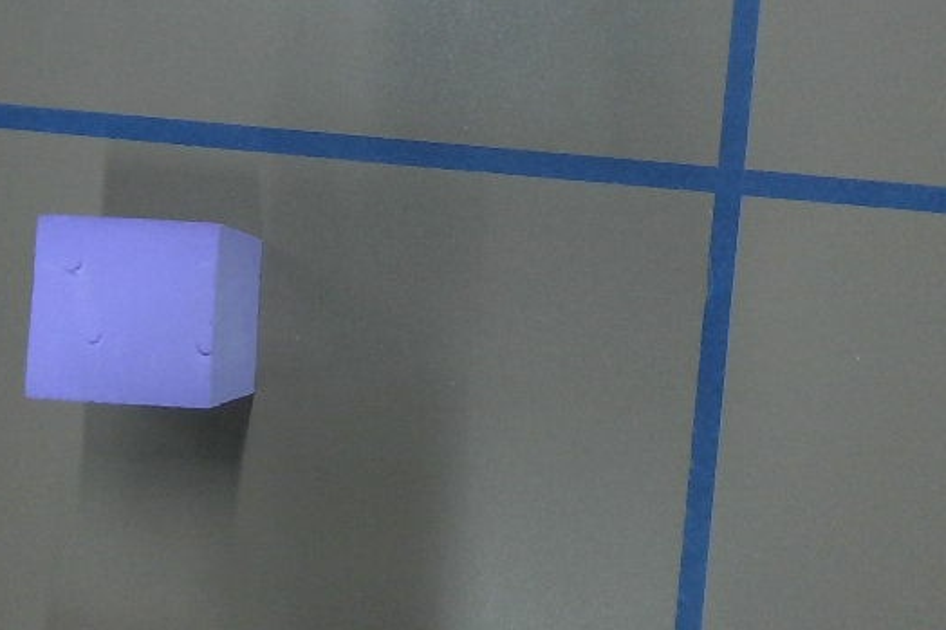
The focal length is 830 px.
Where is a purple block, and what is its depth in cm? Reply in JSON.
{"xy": [145, 307], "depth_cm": 27.1}
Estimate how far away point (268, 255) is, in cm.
33.1
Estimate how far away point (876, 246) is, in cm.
32.0
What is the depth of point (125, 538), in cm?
33.0
